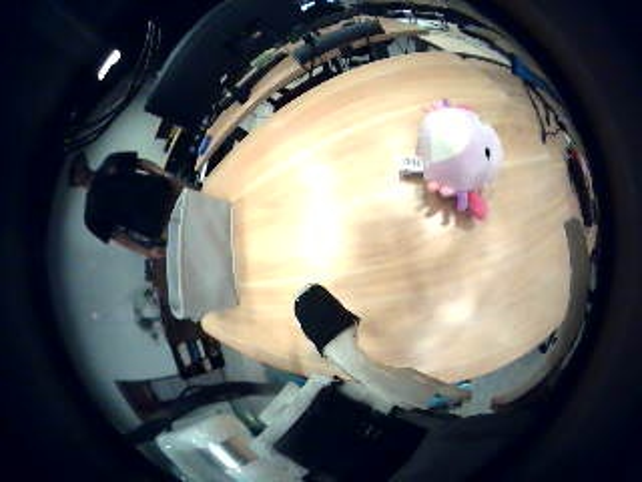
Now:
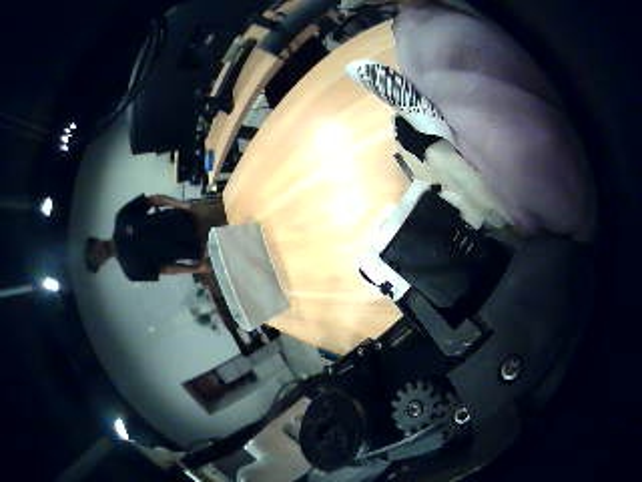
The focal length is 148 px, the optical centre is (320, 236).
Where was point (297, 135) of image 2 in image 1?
[297, 126]
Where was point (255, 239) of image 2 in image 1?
[222, 218]
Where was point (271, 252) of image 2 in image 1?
[234, 237]
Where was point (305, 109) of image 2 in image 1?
[310, 108]
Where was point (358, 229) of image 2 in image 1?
[337, 197]
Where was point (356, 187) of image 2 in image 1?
[341, 161]
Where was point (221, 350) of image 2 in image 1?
[158, 363]
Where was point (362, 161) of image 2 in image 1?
[349, 141]
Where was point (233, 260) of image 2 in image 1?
[192, 226]
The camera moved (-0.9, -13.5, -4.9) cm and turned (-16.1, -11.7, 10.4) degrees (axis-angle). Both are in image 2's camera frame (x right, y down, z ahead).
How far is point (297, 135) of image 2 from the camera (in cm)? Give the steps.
Same point in image 1: (297, 126)
Lens distortion: too large to triangulate
Estimated depth ≈ 31.1 cm
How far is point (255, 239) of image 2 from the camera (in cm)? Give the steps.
Same point in image 1: (222, 218)
Lens distortion: too large to triangulate
Estimated depth ≈ 47.3 cm
